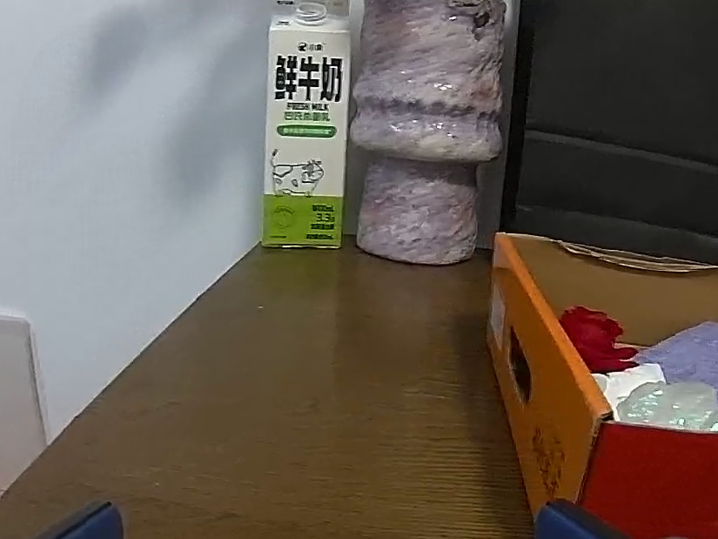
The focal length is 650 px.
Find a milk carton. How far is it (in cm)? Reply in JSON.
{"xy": [305, 120], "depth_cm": 54.3}
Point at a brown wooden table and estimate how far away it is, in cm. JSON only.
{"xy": [301, 390], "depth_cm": 33.8}
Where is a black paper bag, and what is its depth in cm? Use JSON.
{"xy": [662, 103], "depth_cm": 46.6}
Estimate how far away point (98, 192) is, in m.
0.714
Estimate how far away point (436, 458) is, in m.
0.285
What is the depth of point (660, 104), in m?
0.467
